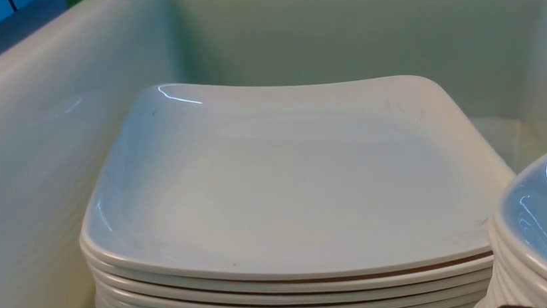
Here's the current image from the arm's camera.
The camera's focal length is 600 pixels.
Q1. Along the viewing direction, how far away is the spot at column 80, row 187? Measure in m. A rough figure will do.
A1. 0.38 m

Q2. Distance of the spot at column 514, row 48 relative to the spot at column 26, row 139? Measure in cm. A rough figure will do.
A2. 41 cm

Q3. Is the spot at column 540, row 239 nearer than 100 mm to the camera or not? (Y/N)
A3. N

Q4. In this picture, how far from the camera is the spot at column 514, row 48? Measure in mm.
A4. 528 mm

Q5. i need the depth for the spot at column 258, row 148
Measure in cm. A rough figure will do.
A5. 42 cm

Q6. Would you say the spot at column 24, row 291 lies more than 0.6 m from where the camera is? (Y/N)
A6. N

